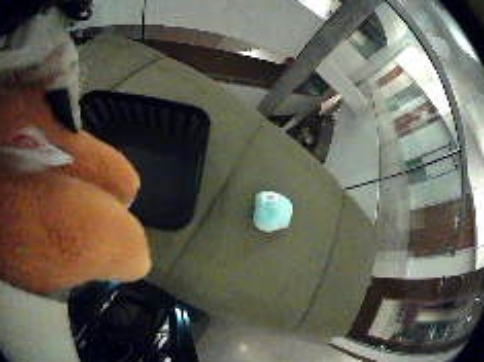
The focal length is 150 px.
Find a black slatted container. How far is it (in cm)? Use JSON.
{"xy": [161, 134], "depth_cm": 44.5}
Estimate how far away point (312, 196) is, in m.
0.615
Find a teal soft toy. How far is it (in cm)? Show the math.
Pixel: (272, 208)
Edge pixels: (272, 192), (272, 231)
Apparent size = 231 - 192 = 39 px
Physical size ≈ 11.3 cm
Distance = focal length × physical size / apparent size = 150 × 11.3 / 39 = 43.5 cm
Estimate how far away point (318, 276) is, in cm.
54.0
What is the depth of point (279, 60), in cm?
375.8
